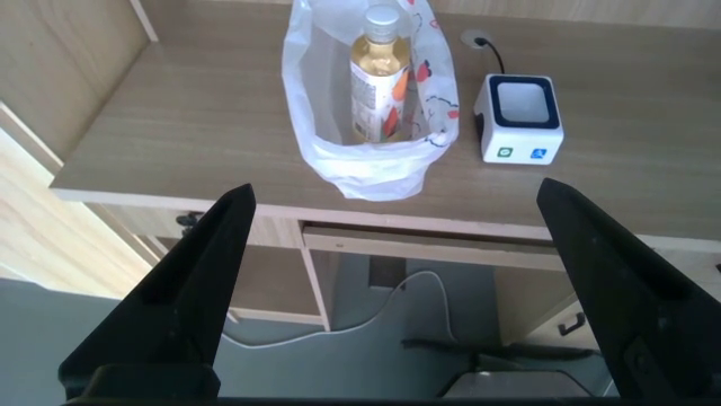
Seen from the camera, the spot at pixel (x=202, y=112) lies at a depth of 53.7 cm.
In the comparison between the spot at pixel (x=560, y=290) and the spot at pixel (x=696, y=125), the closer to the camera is the spot at pixel (x=696, y=125).
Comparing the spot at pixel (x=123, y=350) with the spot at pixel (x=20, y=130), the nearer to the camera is the spot at pixel (x=123, y=350).
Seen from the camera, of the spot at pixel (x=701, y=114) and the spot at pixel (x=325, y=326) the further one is the spot at pixel (x=325, y=326).
